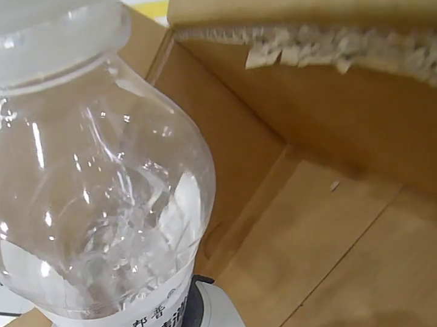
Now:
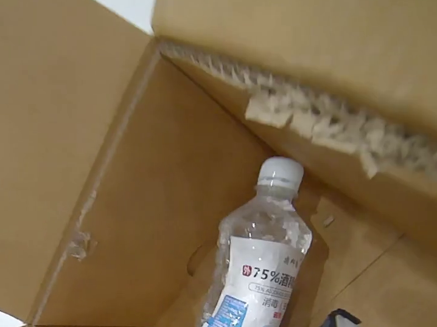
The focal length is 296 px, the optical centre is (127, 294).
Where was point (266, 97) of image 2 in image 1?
[261, 46]
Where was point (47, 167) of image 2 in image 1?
hidden
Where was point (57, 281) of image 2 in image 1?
hidden
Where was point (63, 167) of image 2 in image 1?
hidden
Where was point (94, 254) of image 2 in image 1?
hidden
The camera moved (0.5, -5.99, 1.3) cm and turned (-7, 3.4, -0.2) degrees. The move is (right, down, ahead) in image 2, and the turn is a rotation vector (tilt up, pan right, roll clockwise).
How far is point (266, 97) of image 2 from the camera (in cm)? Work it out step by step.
In image 1: (261, 46)
Lens distortion: too large to triangulate
Depth by eye ≈ 10.4 cm
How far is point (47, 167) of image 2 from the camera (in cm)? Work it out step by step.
In image 1: hidden, so can't triangulate
Depth by eye ≈ 18.7 cm
